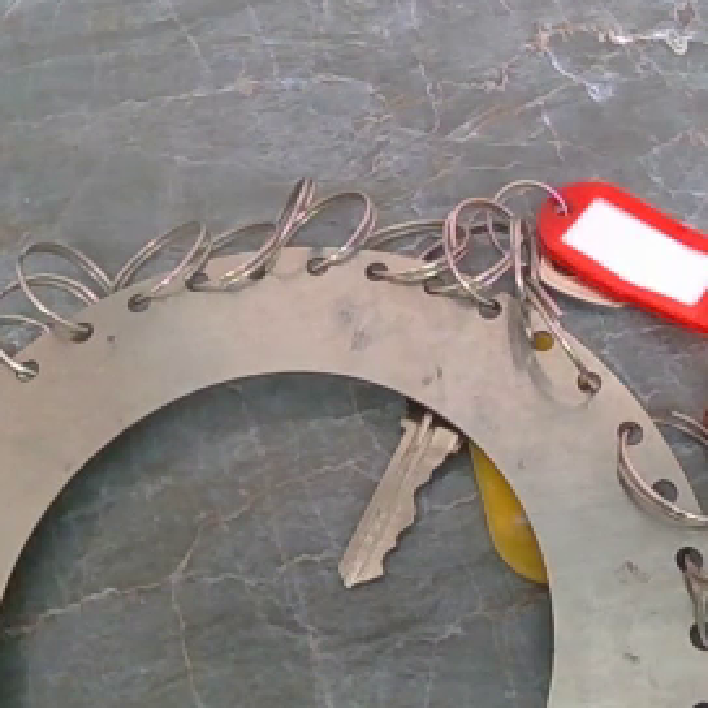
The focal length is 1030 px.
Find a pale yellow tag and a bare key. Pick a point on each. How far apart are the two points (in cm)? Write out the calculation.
Pale yellow tag: at (511, 524), depth: about 17.1 cm
Bare key: at (394, 495), depth: about 17.6 cm
Gap across the image: about 2.0 cm
Depth gap = 17.6 - 17.1 = 0.5 cm
Total distance = sqrt(gap across the image^2 + depth gap^2) = sqrt(2.0^2 + 0.5^2) = 2.1 cm
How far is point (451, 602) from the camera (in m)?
0.165
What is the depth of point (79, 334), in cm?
19.6
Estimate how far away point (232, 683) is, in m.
0.159
